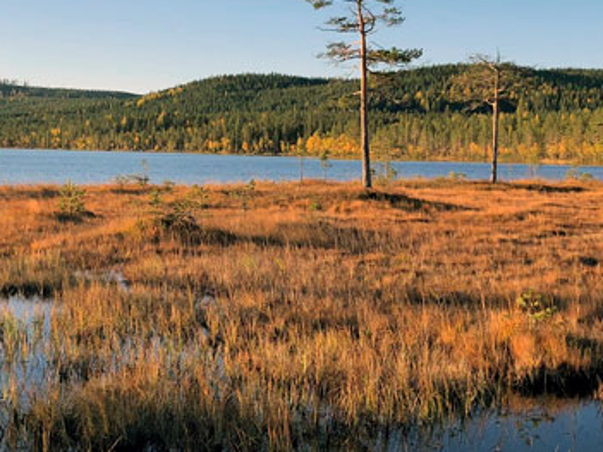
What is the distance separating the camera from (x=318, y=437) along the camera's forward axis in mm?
7025

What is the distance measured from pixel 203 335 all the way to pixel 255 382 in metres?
2.31

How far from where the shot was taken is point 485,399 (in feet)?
27.7

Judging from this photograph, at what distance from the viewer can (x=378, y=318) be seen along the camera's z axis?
36.3 feet

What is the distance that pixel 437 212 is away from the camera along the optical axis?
31.1 meters

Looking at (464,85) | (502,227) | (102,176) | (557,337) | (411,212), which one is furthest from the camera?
(102,176)

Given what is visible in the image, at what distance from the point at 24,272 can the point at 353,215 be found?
16.3 metres

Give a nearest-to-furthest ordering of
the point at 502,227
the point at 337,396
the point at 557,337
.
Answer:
the point at 337,396, the point at 557,337, the point at 502,227

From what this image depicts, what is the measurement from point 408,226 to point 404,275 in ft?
33.2

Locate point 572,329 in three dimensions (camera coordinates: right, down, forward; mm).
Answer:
(3879, 1470, 10685)

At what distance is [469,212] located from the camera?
3103 centimetres

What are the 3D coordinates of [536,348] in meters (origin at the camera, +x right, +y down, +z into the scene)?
(3.09, 1.61, 9.77)

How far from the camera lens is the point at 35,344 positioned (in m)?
9.70

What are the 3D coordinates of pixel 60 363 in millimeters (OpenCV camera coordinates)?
(-3184, 1812, 8795)

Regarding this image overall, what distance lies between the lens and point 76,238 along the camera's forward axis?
2013cm

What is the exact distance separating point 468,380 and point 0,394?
5516 mm

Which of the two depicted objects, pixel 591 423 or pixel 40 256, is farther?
pixel 40 256

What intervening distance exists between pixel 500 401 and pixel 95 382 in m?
4.68

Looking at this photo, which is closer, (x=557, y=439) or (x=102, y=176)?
(x=557, y=439)

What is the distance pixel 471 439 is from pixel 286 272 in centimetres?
859

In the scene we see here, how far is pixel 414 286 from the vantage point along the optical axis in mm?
14225

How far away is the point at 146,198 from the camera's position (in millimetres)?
33469

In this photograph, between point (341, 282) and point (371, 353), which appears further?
point (341, 282)
